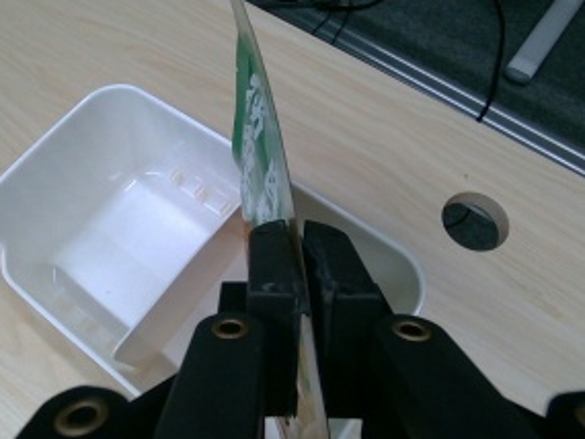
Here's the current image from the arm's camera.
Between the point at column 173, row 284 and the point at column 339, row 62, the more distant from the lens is the point at column 339, row 62.
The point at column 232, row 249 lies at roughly 12.1 inches from the camera.
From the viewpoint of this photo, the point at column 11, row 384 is 11.1 inches away.
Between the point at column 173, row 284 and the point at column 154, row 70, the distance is 9.2 inches.
